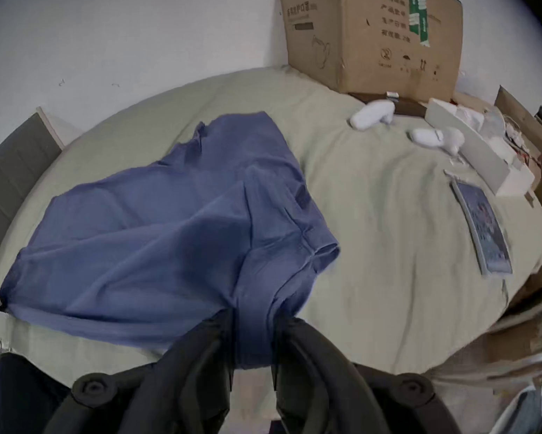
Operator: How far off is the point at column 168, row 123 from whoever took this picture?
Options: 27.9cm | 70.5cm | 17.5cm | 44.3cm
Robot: 44.3cm
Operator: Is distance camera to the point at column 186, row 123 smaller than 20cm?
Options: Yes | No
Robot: No
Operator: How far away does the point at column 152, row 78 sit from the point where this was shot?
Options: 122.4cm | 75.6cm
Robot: 75.6cm
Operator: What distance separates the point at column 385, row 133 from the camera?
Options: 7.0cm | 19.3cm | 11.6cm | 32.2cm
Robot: 32.2cm
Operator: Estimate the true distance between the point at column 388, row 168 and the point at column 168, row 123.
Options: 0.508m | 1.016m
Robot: 0.508m
